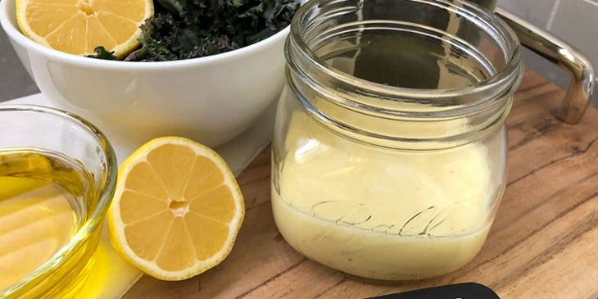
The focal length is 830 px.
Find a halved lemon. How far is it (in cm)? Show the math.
Location: (175, 209)
Opposite edges: (164, 279), (185, 138)
Span in the image = √((185 - 164)² + (279 - 138)²) = 143 px
Real span ≈ 5.8 cm
Depth = focal length × real span / span in the image = 830 × 5.8 / 143 = 33.7 cm
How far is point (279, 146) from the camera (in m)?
0.344
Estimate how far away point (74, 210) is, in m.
0.340
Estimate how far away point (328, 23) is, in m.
0.355
